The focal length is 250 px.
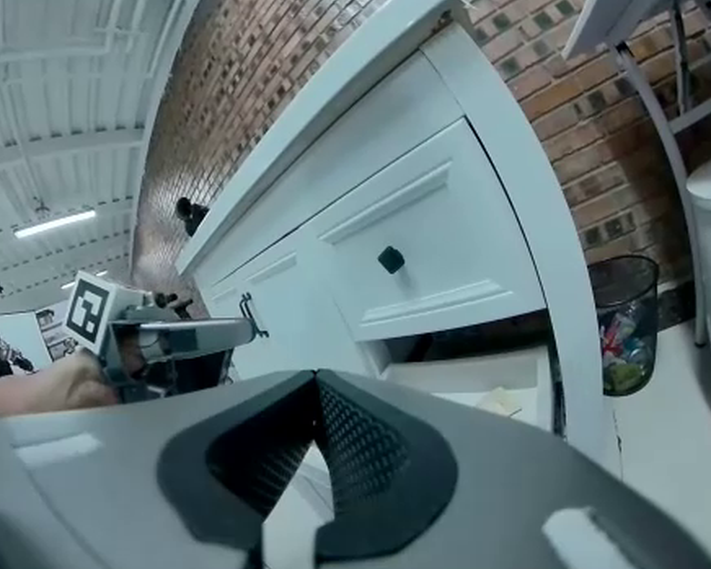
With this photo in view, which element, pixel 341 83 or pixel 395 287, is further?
pixel 395 287

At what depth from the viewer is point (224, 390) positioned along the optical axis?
7.9 centimetres

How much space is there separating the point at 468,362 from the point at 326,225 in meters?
0.301

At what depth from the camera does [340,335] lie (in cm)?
44.3

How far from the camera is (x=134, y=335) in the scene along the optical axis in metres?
0.175

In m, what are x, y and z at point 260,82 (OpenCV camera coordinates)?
(-0.402, -0.902, 0.825)

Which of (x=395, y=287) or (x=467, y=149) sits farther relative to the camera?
(x=395, y=287)

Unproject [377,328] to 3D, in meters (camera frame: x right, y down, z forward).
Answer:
(0.034, 0.068, 0.384)

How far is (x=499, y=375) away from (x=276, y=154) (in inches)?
18.20

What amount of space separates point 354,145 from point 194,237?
526 mm

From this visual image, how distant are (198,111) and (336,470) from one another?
186.5cm

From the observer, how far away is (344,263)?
1.216 feet

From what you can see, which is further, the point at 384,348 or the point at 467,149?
the point at 384,348

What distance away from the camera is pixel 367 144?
276 millimetres

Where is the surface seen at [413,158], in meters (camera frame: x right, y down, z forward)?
(0.068, -0.138, 0.254)

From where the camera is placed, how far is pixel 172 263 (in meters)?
2.391

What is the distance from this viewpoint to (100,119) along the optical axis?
1.378m

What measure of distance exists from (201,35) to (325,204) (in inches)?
68.02

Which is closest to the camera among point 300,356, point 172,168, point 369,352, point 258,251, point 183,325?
point 183,325

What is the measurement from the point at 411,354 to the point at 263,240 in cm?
39.3

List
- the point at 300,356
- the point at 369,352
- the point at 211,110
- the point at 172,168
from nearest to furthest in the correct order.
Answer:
the point at 369,352 → the point at 300,356 → the point at 211,110 → the point at 172,168

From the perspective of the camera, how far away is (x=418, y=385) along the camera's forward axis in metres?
0.431

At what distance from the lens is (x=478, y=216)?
0.807 feet
